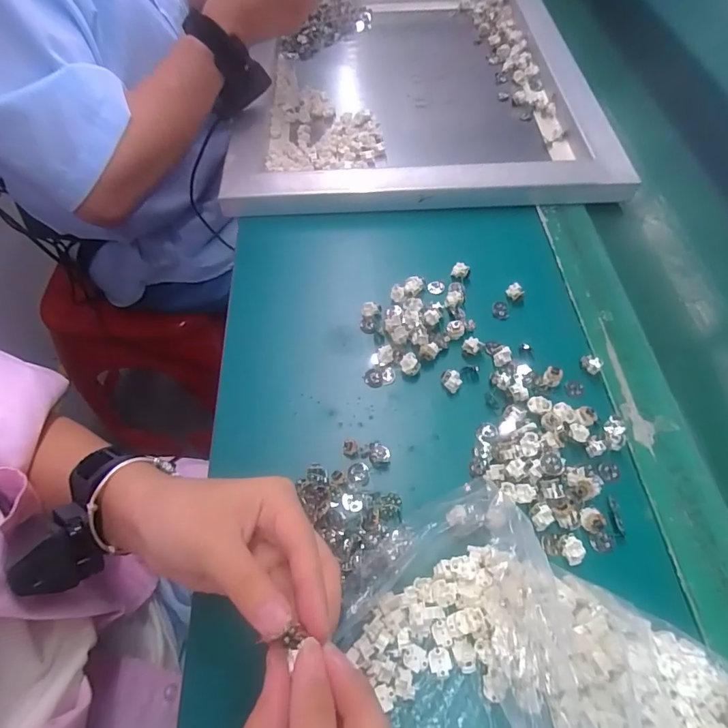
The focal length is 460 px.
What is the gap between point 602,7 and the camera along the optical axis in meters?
1.145

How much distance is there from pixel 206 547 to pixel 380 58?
2.151 ft

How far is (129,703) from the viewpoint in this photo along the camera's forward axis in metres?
0.330

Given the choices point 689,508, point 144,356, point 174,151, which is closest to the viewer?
point 689,508

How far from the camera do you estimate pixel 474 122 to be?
1.836ft

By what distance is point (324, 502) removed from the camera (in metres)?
0.308

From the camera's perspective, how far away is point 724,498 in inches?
12.41

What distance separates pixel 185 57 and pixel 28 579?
441 mm

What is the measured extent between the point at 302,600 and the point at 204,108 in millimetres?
458

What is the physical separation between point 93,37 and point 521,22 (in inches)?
22.10

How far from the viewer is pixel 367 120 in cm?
54.1

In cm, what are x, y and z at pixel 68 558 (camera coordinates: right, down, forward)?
(-16.4, 10.8, 25.5)

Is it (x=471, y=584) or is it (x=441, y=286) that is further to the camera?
(x=441, y=286)

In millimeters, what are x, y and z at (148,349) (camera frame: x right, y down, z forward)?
(-366, -25, 779)

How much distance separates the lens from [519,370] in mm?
369

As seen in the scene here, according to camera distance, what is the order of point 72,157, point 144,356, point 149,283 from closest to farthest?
point 72,157 < point 149,283 < point 144,356

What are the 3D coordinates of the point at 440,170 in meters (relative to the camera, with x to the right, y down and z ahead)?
(0.076, -0.194, 0.460)

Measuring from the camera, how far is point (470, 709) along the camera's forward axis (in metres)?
0.256

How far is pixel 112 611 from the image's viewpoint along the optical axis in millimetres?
308

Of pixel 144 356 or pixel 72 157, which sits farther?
pixel 144 356

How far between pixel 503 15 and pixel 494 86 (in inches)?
7.42

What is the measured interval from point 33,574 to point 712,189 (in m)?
0.693

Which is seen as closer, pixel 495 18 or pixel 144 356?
pixel 495 18
